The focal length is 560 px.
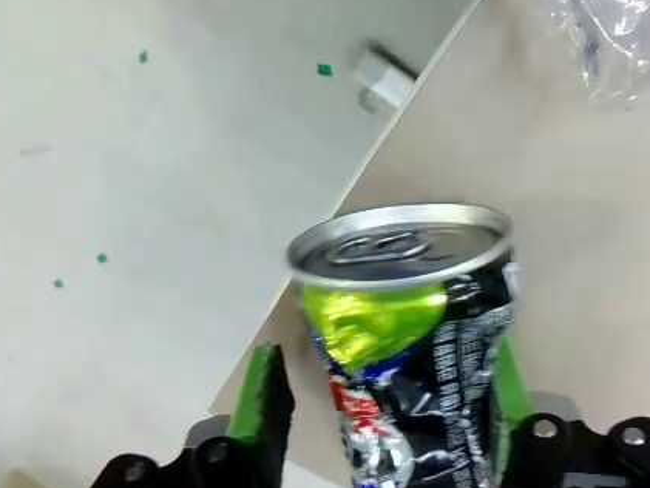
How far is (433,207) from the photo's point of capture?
0.459 feet

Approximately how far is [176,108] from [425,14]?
50.4 centimetres

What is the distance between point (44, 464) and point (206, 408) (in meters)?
0.604

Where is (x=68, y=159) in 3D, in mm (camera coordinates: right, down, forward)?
(-543, -172, 1090)

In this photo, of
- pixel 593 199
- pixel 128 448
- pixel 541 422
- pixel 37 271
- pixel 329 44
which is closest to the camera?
pixel 541 422

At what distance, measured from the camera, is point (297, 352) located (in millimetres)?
171

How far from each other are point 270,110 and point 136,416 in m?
0.818

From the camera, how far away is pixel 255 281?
1.151 metres

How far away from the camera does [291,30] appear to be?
977mm

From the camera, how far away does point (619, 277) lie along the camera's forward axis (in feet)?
0.506

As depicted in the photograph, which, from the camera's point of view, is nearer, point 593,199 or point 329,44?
point 593,199

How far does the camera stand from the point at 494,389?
0.378 ft

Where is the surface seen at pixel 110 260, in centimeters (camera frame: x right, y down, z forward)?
(-46.7, 3.8, 115.9)

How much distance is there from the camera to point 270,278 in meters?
1.147

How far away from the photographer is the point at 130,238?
3.733 feet

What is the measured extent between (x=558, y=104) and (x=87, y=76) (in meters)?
1.085

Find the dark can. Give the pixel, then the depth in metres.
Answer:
[403,416], 0.120 metres

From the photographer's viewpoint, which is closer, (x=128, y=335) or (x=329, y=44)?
(x=329, y=44)
